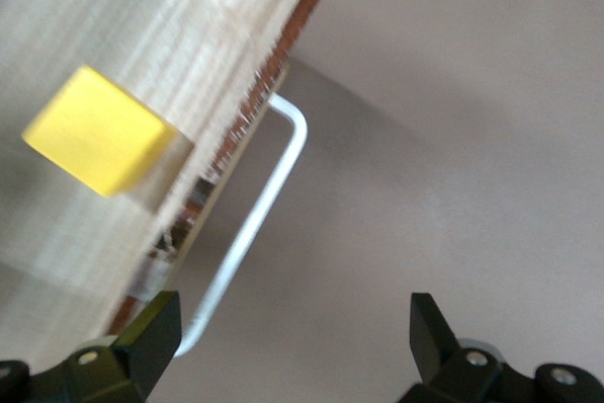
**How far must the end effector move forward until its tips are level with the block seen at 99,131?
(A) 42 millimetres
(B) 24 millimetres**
(A)

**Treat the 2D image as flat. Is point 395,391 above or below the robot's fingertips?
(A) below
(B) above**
(A)

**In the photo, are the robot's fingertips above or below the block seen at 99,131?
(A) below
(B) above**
(A)

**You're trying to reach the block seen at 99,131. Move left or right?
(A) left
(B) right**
(A)

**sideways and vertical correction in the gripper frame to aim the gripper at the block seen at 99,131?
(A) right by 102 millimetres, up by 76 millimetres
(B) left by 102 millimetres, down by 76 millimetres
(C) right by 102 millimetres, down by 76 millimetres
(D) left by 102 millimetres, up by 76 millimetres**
(D)

